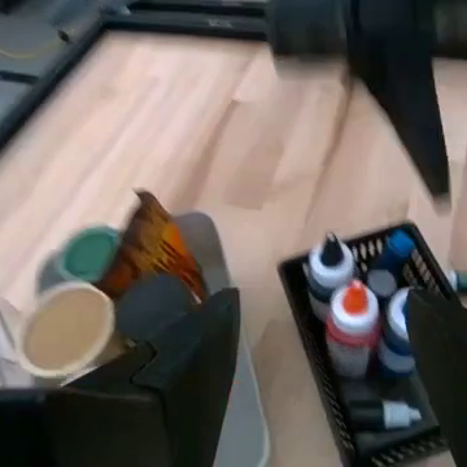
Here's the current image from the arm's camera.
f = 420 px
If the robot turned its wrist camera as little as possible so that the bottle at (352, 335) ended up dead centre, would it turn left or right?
right

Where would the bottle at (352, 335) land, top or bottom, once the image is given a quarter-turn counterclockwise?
top

